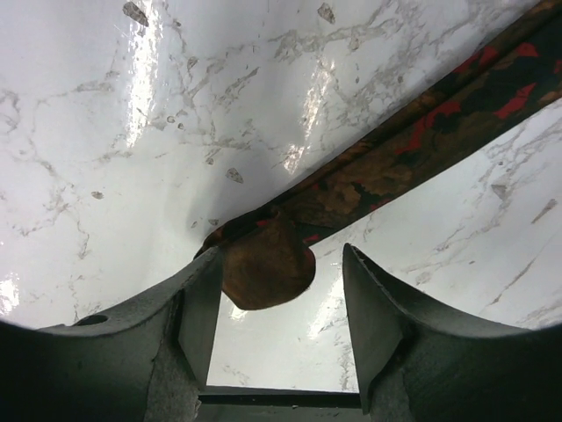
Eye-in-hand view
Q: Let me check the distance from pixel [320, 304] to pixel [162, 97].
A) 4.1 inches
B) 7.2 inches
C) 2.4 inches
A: B)
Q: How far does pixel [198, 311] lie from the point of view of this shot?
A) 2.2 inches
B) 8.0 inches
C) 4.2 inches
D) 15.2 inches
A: C)
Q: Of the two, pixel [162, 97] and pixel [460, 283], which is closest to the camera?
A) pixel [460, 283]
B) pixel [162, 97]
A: B)
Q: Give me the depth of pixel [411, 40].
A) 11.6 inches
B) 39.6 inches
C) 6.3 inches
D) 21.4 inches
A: C)
